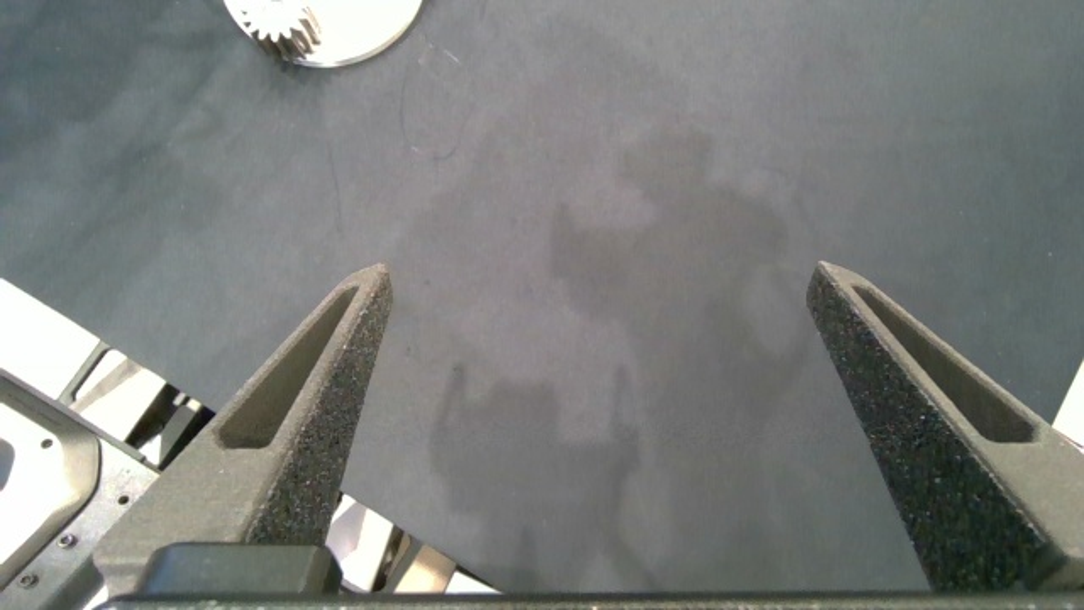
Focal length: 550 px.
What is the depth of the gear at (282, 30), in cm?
34.7
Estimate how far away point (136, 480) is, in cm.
38.4
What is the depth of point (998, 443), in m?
0.080
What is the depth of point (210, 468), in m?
0.073
